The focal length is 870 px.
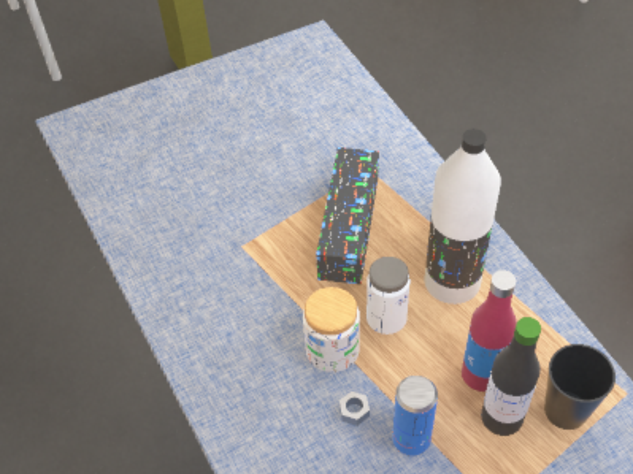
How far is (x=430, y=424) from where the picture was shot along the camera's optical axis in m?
1.097

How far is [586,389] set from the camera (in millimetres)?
1176

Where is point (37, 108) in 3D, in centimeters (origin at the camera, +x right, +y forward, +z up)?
(-79.0, 256.1, 36.3)

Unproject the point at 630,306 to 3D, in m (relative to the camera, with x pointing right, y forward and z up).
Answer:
(0.766, 2.061, -0.169)

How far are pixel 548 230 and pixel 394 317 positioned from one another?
43.35 inches

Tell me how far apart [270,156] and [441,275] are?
1.356 feet

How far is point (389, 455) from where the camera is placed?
1.159m

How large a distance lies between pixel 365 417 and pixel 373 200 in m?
0.385

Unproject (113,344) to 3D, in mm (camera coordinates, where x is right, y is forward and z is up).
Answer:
(-471, 2053, -252)

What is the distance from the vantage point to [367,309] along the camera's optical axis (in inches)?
49.93

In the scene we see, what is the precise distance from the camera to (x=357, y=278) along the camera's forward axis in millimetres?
1326

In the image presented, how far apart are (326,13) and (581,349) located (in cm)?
190.0

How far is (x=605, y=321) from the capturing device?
2038 mm

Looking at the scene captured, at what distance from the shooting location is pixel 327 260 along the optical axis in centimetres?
130.3

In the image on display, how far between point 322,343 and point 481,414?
24.4 centimetres

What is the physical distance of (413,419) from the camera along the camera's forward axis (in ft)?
3.506

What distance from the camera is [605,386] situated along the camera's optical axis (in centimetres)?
112.4
